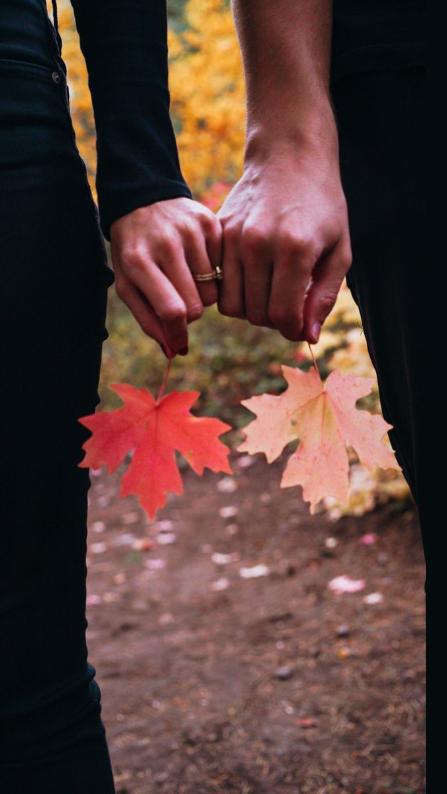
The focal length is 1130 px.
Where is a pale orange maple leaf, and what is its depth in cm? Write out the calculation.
Pixel: (318, 432)
Edges: (242, 401), (399, 467)
Size in pixels = sqrt((399 - 242)**2 + (467 - 401)**2) = 170 px
Actual size ~ 11.8 cm
Depth = focal length * actual size / size in pixels = 1130 * 11.8 / 170 = 78.4 cm
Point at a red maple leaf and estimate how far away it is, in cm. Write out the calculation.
Pixel: (153, 442)
Edges: (88, 439), (228, 448)
Size in pixels = sqrt((228 - 88)**2 + (448 - 439)**2) = 140 px
Actual size ~ 9.4 cm
Depth = focal length * actual size / size in pixels = 1130 * 9.4 / 140 = 75.9 cm
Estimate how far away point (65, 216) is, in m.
0.743
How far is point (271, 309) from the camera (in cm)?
68.8
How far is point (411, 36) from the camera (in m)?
0.684
